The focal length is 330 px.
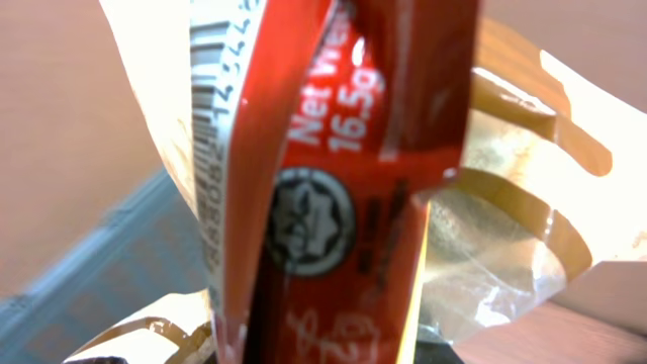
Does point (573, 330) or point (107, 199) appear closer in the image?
point (107, 199)

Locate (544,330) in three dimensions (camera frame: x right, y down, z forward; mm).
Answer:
(372, 250, 551)

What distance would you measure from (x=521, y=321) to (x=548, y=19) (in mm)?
471

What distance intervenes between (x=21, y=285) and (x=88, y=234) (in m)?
0.089

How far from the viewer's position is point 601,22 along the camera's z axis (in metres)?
0.374

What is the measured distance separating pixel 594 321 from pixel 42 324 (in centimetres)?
83.4

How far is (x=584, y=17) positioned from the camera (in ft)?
1.236

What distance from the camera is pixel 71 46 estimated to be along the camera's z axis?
0.434 m

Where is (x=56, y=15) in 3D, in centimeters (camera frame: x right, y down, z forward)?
(-34.4, -21.4, 41.6)

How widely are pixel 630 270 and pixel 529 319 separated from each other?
166mm

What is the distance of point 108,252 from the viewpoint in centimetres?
44.5

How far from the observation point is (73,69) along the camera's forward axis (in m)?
0.440

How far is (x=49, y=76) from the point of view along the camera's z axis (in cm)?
43.1

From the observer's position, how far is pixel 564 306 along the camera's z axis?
1.916 feet

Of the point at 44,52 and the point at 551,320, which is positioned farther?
the point at 551,320

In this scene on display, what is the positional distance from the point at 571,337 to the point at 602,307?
73mm

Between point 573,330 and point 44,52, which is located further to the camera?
point 573,330

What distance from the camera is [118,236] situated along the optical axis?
0.456 meters

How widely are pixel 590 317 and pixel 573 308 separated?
1.09 inches

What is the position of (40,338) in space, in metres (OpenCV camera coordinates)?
(-0.339, 0.186, 0.389)

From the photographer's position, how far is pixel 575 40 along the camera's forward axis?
0.391 m
